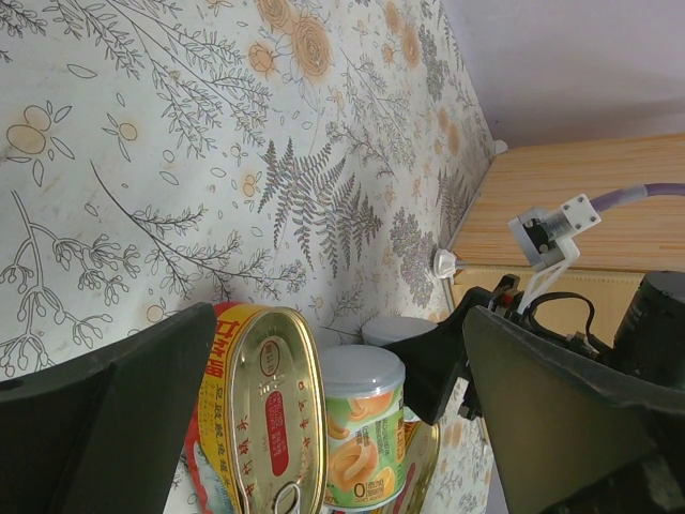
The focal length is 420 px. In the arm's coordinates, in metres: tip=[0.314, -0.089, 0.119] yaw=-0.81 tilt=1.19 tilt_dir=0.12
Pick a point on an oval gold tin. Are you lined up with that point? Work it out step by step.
Oval gold tin: at (260, 404)
Spot straight below the gripper: (158, 294)
Error right in the image ≈ 0.033 m
Error up in the image ≈ -0.058 m
Image right, in the arm's axes = (cos(yaw), sin(yaw)) = (cos(-0.81), sin(-0.81)) = (0.689, -0.724)
Image up, in the arm's axes = (-sin(yaw), cos(yaw)) = (0.724, 0.689)
Move = error right × image right + error up × image up = 0.033 × (0.689, -0.724) + (-0.058) × (0.724, 0.689) = (-0.019, -0.064) m
New position = tip + move = (0.314, -0.089) + (-0.019, -0.064) = (0.295, -0.153) m
Length of the move = √((-0.019)² + (-0.064)²) = 0.067 m
Lined up (within 0.02 m)? 0.067 ≥ 0.02, so no
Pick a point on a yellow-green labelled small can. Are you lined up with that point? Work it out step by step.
Yellow-green labelled small can: at (362, 375)
Spot straight below the gripper: (158, 294)
Error right in the image ≈ 0.106 m
Error up in the image ≈ -0.058 m
Image right, in the arm's axes = (cos(yaw), sin(yaw)) = (cos(-0.81), sin(-0.81)) = (0.689, -0.724)
Image up, in the arm's axes = (-sin(yaw), cos(yaw)) = (0.724, 0.689)
Move = error right × image right + error up × image up = 0.106 × (0.689, -0.724) + (-0.058) × (0.724, 0.689) = (0.031, -0.117) m
New position = tip + move = (0.314, -0.089) + (0.031, -0.117) = (0.345, -0.206) m
Length of the move = √(0.031² + (-0.117)²) = 0.121 m
Lined up (within 0.02 m)? 0.121 ≥ 0.02, so no
